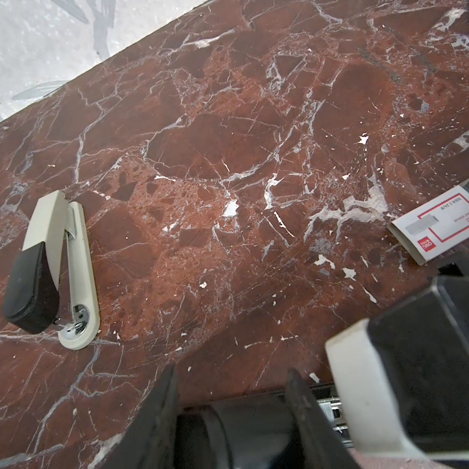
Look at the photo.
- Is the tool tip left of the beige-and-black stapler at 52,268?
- no
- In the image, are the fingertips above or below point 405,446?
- above
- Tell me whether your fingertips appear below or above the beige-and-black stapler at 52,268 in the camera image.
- below
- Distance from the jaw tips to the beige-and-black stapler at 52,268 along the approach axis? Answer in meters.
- 0.123m
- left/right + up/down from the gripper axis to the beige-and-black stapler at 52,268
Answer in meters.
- left 0.149m and down 0.034m
